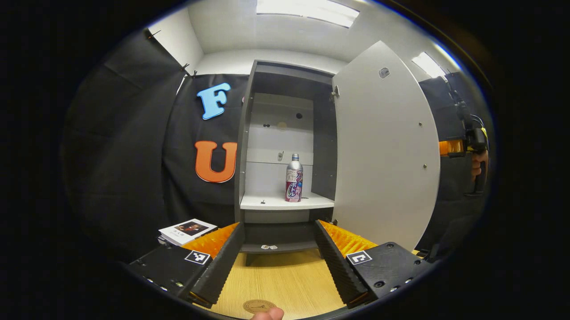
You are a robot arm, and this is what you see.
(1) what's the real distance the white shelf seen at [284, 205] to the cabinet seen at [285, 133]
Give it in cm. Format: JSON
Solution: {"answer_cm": 41.9}
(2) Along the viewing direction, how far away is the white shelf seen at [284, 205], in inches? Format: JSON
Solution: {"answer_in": 17.8}
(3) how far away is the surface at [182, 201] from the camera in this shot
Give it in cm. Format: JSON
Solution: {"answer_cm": 73.3}
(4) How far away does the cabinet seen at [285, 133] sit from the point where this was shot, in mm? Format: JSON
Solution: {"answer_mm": 715}
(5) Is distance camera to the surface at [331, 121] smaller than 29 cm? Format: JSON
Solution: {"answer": false}
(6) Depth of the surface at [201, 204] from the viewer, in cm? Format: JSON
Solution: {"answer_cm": 75.9}
